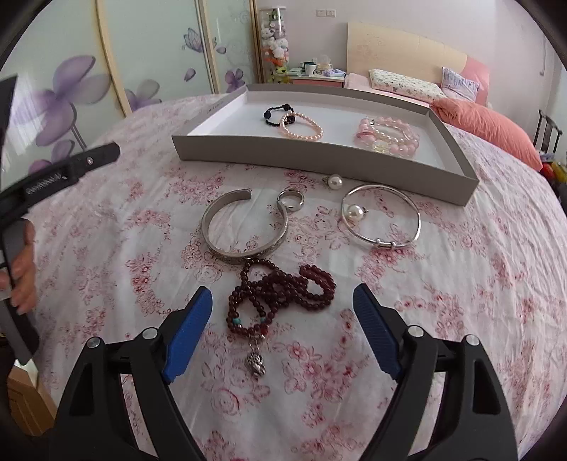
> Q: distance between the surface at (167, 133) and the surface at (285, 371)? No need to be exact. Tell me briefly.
My estimate is 36 centimetres.
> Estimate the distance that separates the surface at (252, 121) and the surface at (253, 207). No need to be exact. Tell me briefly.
They're about 18 centimetres apart.
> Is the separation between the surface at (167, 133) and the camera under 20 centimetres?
no
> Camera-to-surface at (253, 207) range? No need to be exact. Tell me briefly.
The camera is 18 centimetres from the surface at (253, 207).
